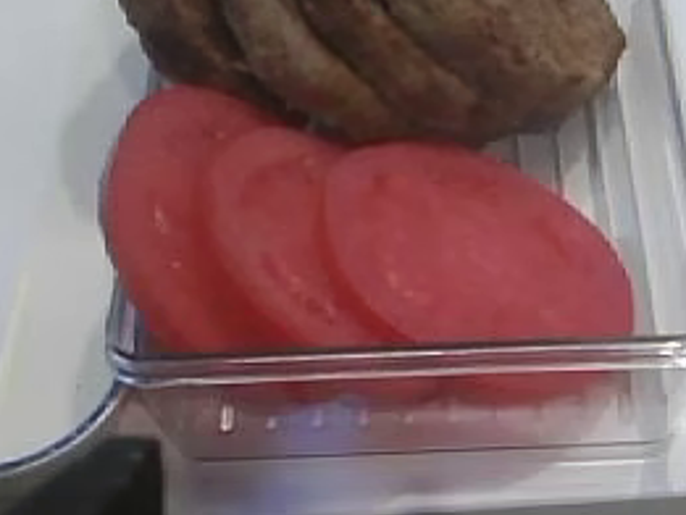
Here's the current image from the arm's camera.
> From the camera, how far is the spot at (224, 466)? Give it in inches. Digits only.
12.3
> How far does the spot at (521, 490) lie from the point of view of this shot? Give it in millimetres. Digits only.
301
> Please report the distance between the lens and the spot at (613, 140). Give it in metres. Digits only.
0.365
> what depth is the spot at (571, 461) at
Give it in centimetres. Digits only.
30.5
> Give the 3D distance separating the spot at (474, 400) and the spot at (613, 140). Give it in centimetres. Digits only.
11.0
